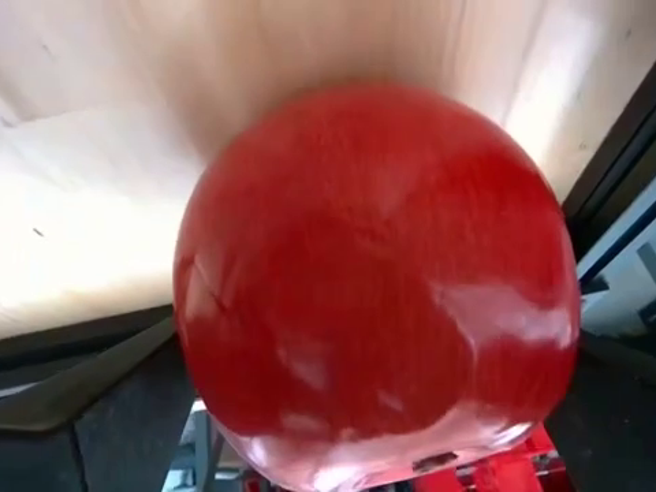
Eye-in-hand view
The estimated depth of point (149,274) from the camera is 13.8 centimeters.
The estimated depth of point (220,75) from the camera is 8.4 centimeters.
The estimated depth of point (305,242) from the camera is 6.9 centimeters.
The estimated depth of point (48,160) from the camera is 9.3 centimeters.
